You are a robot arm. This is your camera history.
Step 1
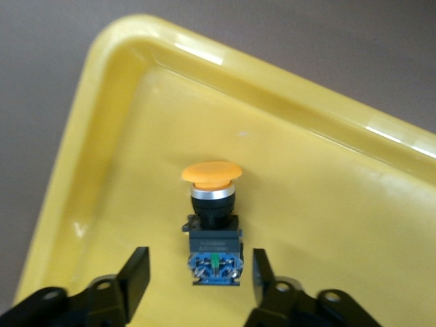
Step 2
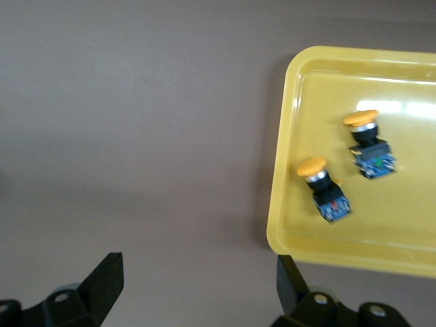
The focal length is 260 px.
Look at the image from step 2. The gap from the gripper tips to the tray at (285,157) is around 190 millimeters.
